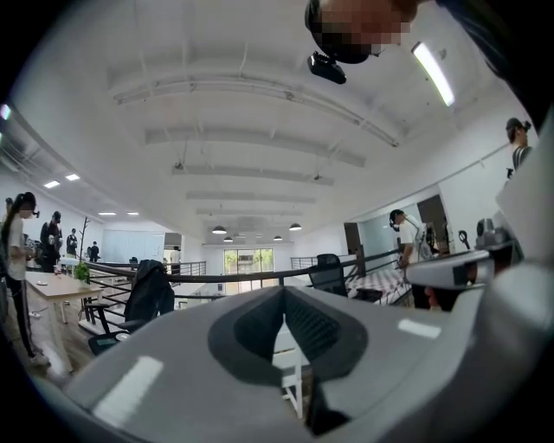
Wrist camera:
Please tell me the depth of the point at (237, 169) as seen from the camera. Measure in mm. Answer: 3579 mm
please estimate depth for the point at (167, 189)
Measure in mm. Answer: 3297 mm
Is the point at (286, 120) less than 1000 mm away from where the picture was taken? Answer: No
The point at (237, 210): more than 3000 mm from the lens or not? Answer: Yes
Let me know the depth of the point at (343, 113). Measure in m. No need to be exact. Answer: 1.77 m
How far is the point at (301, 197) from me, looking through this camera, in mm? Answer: 5348 mm
